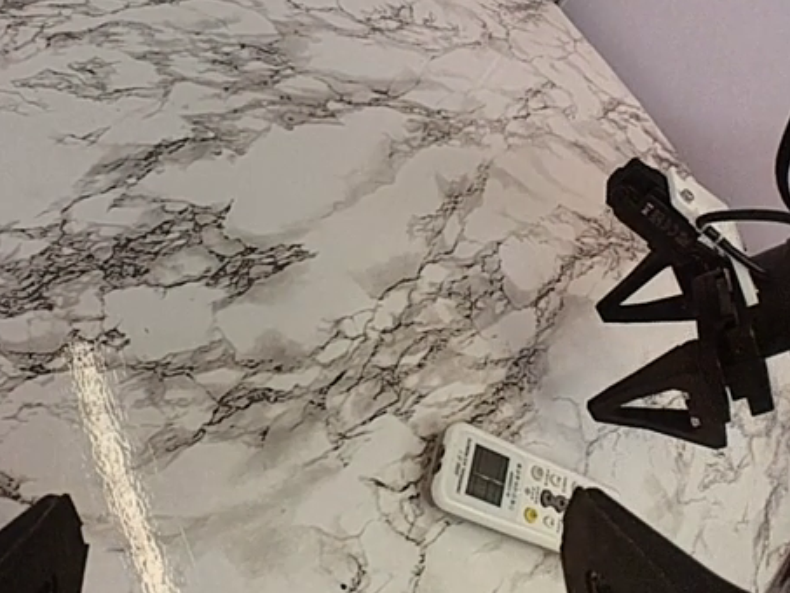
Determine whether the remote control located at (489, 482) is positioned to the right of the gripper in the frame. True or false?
True.
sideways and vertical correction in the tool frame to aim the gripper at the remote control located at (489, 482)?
8.7 cm right / 14.3 cm down.
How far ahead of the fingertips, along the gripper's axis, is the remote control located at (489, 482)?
13.5 cm.
